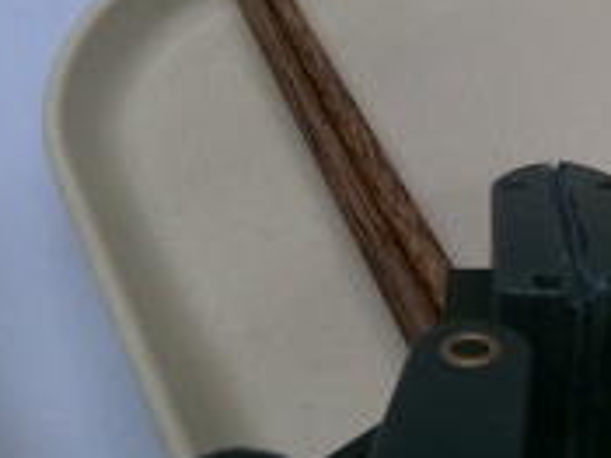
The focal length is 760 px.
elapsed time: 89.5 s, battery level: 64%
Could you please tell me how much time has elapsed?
89.5 s

Guess how far the chopsticks near (336,117) is from the lens. Use inches. Digits only.
5

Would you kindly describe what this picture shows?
A pair of brown wooden chopsticks lies in a beige tray with rounded corners on a pale bluish surface, with a dark gripper at the lower right.

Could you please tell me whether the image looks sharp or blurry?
The image looks rather soft and blurry.

Which of point (343,225) and point (539,218) is the camera farther from?
point (343,225)

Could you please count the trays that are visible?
One tray

